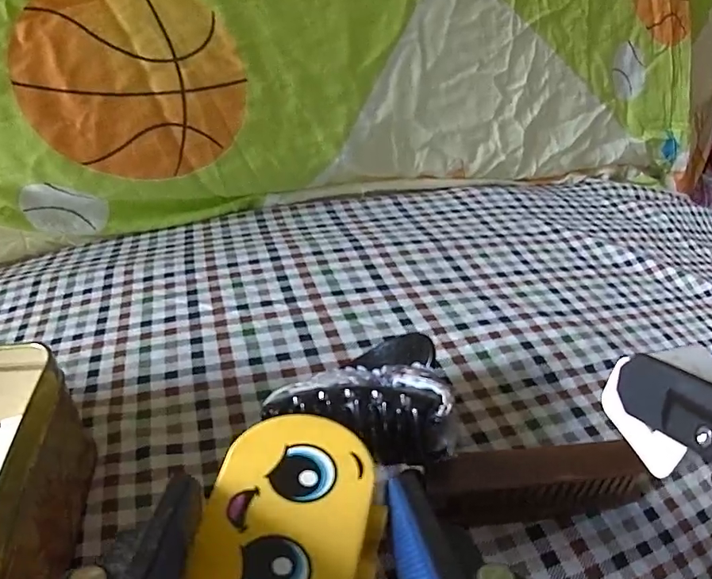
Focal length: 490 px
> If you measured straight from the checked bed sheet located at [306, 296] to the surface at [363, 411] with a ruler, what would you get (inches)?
5.3 in.
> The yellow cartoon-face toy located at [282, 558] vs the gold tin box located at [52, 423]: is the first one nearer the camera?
Yes.
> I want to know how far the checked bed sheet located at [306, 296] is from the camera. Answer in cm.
27.7 cm.
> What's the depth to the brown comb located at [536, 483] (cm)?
14.4 cm.
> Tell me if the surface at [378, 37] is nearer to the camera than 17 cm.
No.
